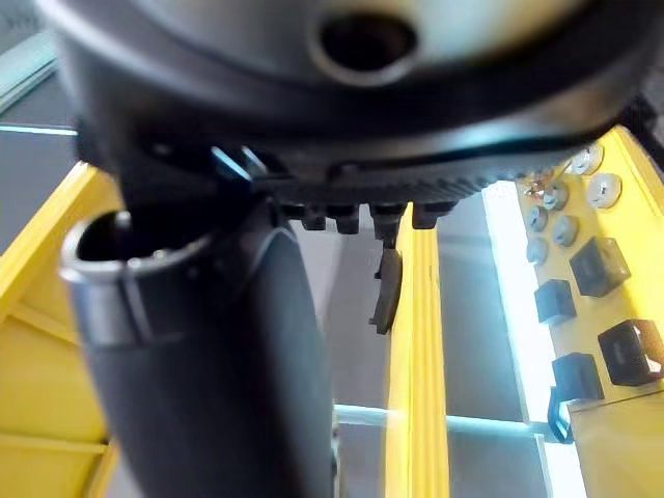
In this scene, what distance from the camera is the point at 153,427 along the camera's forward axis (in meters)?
0.052

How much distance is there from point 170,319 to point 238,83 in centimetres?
3.6

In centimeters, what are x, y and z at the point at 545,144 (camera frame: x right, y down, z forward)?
(3.8, -2.0, 5.8)

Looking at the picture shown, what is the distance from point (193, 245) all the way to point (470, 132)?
0.048 meters

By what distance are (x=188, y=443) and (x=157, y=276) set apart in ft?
0.101

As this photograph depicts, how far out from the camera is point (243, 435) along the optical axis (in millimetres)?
56

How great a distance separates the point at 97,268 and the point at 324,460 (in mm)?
66

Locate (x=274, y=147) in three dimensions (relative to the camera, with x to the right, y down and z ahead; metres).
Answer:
(-0.010, -0.017, 0.051)

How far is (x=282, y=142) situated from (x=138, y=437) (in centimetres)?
5.5

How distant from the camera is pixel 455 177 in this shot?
0.064 metres

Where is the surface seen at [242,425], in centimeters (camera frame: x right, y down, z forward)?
(-1.7, 3.1, 5.6)

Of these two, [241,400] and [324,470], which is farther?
[324,470]

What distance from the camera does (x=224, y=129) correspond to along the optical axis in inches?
1.92

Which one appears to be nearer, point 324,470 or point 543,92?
point 543,92

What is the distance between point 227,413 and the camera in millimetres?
54

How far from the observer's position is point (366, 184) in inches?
2.47

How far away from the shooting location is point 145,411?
0.168 ft

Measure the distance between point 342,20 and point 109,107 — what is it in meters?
0.036

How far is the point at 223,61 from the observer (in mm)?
45

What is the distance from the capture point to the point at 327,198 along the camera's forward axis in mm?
69

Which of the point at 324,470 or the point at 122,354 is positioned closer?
the point at 122,354
